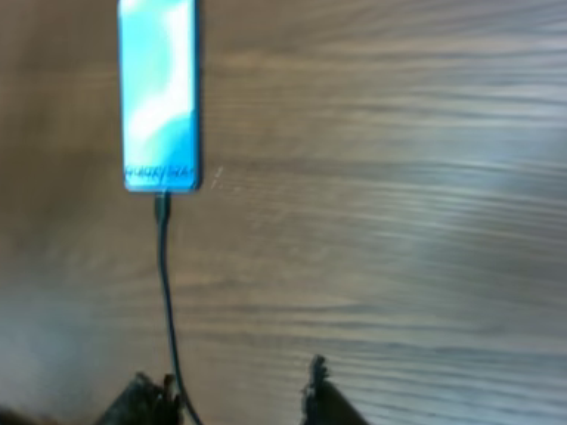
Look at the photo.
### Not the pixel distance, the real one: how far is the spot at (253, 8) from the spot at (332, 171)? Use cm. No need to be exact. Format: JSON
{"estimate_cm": 13}

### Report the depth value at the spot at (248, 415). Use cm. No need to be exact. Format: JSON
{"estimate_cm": 36}

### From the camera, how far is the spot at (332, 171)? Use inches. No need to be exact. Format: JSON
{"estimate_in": 12}

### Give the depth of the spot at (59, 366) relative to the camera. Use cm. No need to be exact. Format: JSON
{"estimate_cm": 46}

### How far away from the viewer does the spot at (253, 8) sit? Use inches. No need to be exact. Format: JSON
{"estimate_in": 13}

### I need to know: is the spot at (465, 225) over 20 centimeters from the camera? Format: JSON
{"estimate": true}

